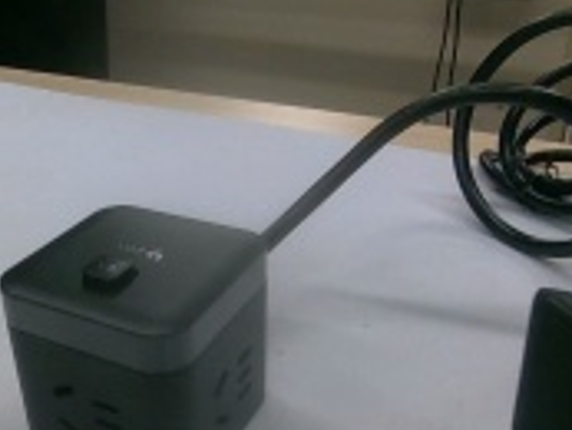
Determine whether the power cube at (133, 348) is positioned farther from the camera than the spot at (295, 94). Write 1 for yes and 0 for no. 0
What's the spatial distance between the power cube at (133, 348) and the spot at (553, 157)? 0.298 m.
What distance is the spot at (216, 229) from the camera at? 0.211 m.
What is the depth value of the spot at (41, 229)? 0.334 m.
